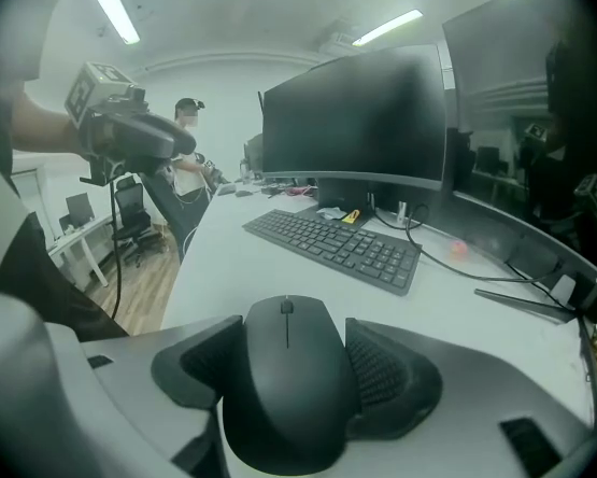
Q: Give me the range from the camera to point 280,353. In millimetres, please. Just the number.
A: 71
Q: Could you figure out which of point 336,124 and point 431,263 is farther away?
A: point 336,124
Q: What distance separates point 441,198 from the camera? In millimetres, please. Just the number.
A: 311
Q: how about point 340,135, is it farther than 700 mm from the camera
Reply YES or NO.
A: NO.
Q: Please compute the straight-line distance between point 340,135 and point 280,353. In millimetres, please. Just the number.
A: 433
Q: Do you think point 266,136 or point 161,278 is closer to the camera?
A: point 266,136
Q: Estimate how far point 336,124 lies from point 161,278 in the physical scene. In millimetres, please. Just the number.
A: 2045
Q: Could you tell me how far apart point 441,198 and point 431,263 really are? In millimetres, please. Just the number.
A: 180
